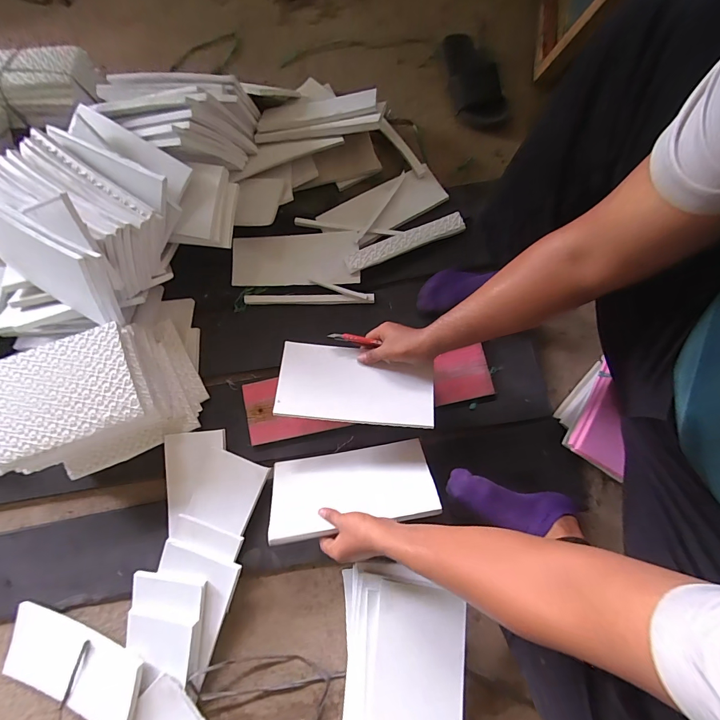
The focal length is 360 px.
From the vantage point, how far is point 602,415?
576 mm

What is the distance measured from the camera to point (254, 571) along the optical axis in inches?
26.20

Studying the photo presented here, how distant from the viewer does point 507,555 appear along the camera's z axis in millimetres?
394

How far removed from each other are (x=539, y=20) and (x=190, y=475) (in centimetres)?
127.1

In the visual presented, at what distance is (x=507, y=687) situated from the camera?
597 mm

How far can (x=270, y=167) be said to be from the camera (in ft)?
2.578

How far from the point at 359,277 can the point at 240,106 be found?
1.373 ft

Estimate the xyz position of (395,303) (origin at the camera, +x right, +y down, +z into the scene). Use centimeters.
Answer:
(7.6, -12.1, 76.9)

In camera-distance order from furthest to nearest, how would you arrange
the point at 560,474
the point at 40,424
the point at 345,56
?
1. the point at 345,56
2. the point at 560,474
3. the point at 40,424

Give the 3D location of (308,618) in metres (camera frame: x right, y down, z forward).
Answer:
(-0.093, 0.471, 0.657)

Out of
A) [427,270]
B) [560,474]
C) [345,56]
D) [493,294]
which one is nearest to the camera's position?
[493,294]

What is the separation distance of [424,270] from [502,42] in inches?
23.92

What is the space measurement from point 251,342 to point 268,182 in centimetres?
34.7

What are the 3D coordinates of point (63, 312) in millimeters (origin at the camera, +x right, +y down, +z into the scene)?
(-556, -89, 678)

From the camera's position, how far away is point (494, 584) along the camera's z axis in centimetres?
38.0

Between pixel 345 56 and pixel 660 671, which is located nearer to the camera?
pixel 660 671

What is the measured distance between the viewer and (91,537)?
2.312ft

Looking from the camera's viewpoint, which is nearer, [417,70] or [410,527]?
[410,527]

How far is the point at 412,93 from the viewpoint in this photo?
32.30 inches

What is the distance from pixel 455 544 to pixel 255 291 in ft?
2.003

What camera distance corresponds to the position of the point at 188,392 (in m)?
0.714

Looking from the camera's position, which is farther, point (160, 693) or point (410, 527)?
point (160, 693)

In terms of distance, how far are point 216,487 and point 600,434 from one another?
2.161 feet
